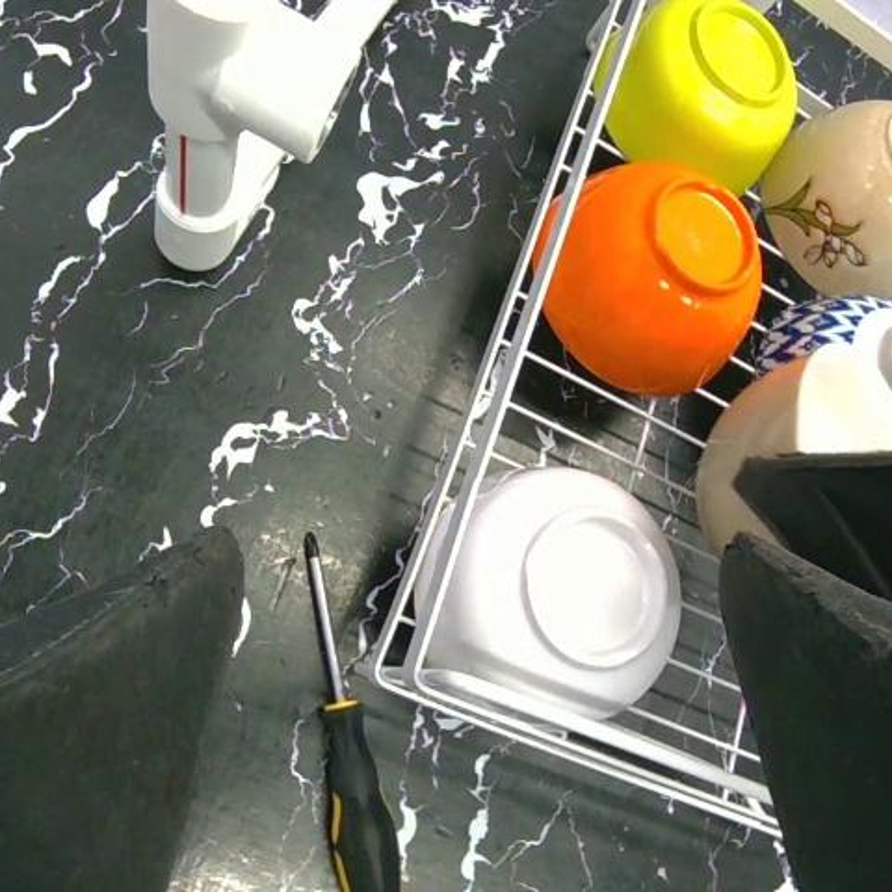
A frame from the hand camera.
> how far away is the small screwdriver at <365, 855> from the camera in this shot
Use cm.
31.2 cm
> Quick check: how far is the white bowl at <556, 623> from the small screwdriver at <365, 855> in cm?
12.3 cm
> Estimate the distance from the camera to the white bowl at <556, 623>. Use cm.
28.6 cm
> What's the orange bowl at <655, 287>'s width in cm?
9.0 cm
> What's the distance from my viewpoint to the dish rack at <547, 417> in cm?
41.5 cm
